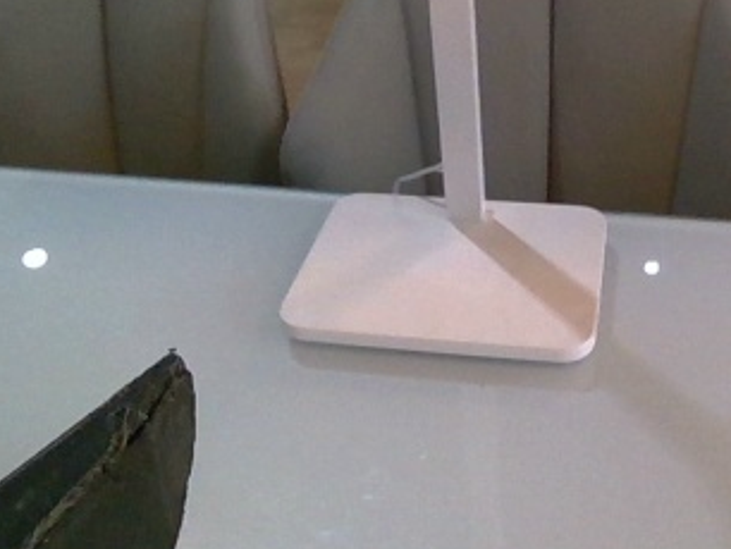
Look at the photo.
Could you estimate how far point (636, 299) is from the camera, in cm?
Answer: Relative to the camera, point (636, 299) sits at a depth of 68.6 cm.
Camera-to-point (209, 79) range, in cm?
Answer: The camera sees point (209, 79) at a depth of 101.1 cm.
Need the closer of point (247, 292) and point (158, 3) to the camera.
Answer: In the comparison between point (247, 292) and point (158, 3), the closer to the camera is point (247, 292).
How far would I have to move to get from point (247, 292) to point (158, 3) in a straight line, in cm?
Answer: The direct distance between point (247, 292) and point (158, 3) works out to 42.2 cm.
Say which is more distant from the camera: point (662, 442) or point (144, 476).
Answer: Comparing how far point (662, 442) and point (144, 476) are from the camera, the farther is point (662, 442).
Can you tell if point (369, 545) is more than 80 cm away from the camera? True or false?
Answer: False
